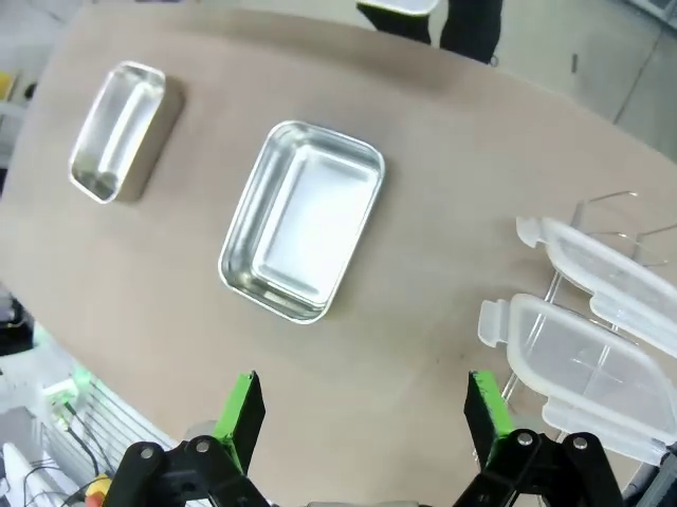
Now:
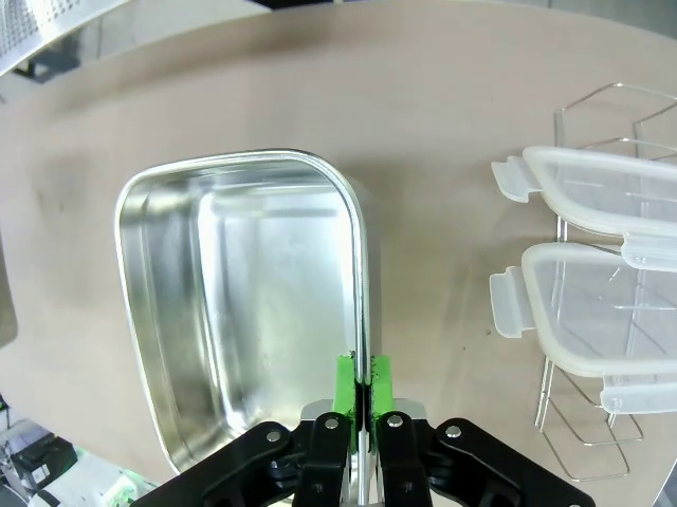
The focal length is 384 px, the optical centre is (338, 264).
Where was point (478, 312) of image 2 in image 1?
[460, 335]
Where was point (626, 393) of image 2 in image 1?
[564, 413]
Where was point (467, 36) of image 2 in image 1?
[533, 117]
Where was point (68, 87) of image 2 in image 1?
[185, 15]
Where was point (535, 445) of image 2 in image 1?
[466, 471]
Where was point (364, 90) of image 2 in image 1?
[438, 126]
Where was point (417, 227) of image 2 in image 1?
[437, 248]
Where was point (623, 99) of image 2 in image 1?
[637, 212]
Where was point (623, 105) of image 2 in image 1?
[635, 216]
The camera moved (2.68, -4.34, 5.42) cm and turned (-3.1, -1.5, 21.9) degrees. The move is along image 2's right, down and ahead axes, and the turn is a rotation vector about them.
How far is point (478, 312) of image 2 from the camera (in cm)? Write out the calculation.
Match in image 1: (460, 335)
Lens distortion: too large to triangulate
Estimated depth ≈ 32.4 cm
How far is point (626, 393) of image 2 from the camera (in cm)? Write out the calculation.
Match in image 1: (564, 413)
Lens distortion: too large to triangulate
Estimated depth ≈ 15.0 cm
